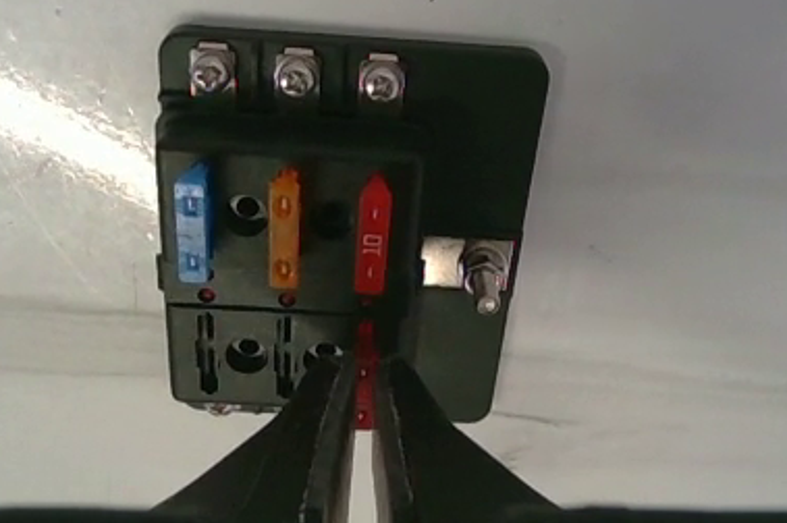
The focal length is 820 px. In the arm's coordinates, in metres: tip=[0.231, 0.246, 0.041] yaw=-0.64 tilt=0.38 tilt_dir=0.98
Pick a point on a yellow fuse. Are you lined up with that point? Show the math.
Yellow fuse: at (285, 206)
Going straight down, the gripper lands at: (350, 337)
Gap right in the image ≈ -0.011 m
Gap up in the image ≈ 0.029 m
Image right, in the arm's axes = (cos(yaw), sin(yaw)) = (cos(-0.64), sin(-0.64)) = (0.802, -0.597)
Image up, in the arm's axes = (-sin(yaw), cos(yaw)) = (0.597, 0.802)
Move = gap right · image right + gap up · image up = -0.011 · (0.802, -0.597) + 0.029 · (0.597, 0.802) = (0.008, 0.030) m
New position = tip + move = (0.231, 0.246) + (0.008, 0.030) = (0.239, 0.276) m
Distance to move = √(0.008² + 0.030²) = 0.031 m
Lined up (within 0.02 m)? 0.031 ≥ 0.02, so no
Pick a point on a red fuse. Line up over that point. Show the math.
Red fuse: at (374, 206)
Going straight down, the gripper lands at: (350, 337)
Gap right in the image ≈ 0.005 m
Gap up in the image ≈ 0.029 m
Image right, in the arm's axes = (cos(yaw), sin(yaw)) = (cos(-0.64), sin(-0.64)) = (0.802, -0.597)
Image up, in the arm's axes = (-sin(yaw), cos(yaw)) = (0.597, 0.802)
Move = gap right · image right + gap up · image up = 0.005 · (0.802, -0.597) + 0.029 · (0.597, 0.802) = (0.021, 0.020) m
New position = tip + move = (0.231, 0.246) + (0.021, 0.020) = (0.252, 0.266) m
Distance to move = √(0.021² + 0.020²) = 0.029 m
Already lined up (within 0.02 m)? 0.029 ≥ 0.02, so no
